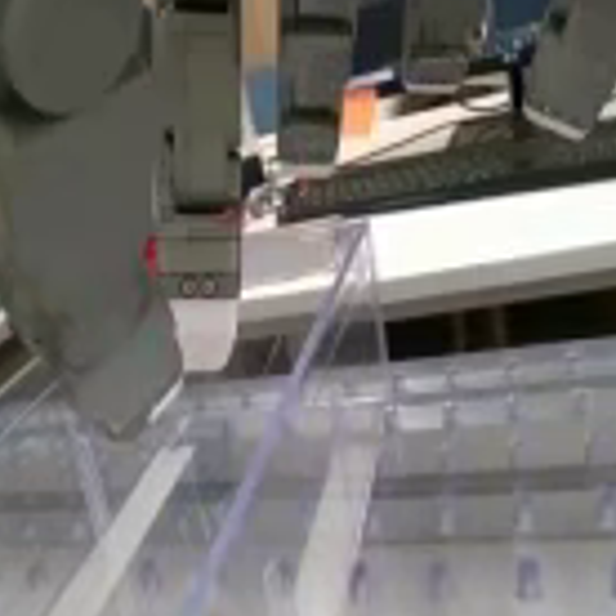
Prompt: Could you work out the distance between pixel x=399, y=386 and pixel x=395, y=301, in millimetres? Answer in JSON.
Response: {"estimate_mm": 297}

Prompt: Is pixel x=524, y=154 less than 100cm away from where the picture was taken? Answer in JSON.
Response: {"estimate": true}

